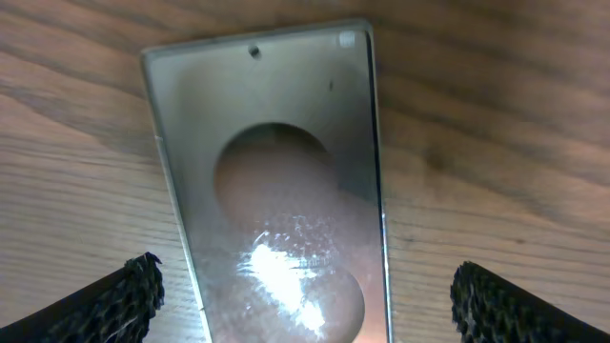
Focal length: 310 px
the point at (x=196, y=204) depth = 12 centimetres
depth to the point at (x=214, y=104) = 11 centimetres
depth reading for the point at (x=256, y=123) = 11 centimetres
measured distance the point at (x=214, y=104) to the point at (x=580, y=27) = 13 centimetres
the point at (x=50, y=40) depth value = 11 centimetres
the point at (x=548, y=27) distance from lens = 11 centimetres
